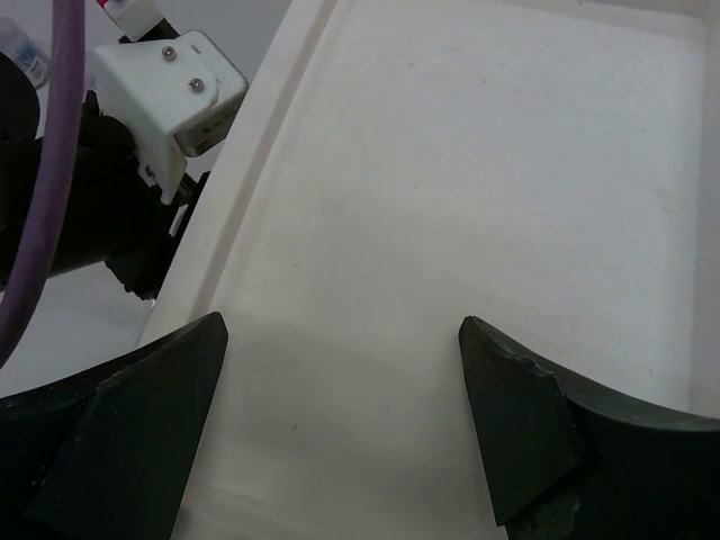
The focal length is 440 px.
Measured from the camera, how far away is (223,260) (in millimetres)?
162

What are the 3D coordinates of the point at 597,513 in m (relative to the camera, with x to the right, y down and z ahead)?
(0.037, 0.037, 0.068)

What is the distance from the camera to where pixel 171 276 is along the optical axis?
157 mm

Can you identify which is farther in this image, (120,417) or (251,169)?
(251,169)

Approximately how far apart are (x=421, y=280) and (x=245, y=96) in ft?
0.343

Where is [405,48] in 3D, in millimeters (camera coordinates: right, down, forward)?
(20, -100, 192)

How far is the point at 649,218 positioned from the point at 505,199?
52 millimetres

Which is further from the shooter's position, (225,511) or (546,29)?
(546,29)

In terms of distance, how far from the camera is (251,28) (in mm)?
521

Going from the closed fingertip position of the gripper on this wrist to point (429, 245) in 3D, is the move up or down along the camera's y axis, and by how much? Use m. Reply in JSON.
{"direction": "up", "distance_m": 0.028}

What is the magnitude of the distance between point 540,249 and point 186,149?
0.150 m

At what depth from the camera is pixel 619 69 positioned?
0.184 metres

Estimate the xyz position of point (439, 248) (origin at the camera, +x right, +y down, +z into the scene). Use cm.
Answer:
(2.9, -1.1, 16.4)

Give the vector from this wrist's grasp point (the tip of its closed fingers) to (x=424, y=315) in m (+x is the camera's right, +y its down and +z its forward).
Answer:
(0.029, -0.003, 0.008)

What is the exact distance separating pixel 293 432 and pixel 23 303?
8.5 centimetres

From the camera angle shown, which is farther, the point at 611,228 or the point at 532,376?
the point at 611,228

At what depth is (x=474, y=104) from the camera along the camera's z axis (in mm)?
182

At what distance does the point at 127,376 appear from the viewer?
0.090 m

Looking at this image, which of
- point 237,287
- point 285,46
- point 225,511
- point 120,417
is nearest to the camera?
point 120,417

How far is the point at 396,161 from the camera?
176mm

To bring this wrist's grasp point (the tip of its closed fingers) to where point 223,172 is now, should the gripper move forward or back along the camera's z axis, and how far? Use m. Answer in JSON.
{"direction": "forward", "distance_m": 0.020}

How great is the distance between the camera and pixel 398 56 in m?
0.191

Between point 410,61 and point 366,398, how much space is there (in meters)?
0.142

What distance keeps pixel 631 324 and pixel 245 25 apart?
0.543 meters

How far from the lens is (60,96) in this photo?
104 mm

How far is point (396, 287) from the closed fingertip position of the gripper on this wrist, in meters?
0.026

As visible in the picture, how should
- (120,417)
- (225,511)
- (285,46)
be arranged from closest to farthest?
(120,417)
(225,511)
(285,46)
